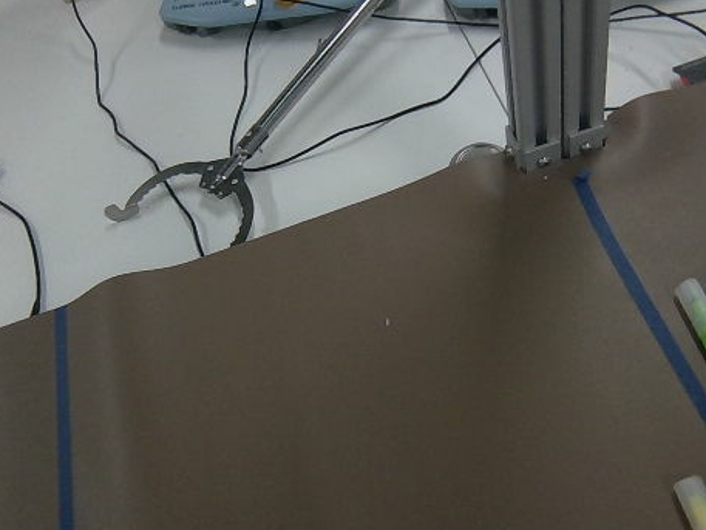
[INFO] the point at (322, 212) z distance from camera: 0.695 m.
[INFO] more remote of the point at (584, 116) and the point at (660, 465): The point at (584, 116).
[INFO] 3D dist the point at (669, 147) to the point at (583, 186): 0.070 m.
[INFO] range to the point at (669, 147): 0.509 m.
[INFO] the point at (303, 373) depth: 0.485 m.
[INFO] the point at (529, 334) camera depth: 0.458 m.
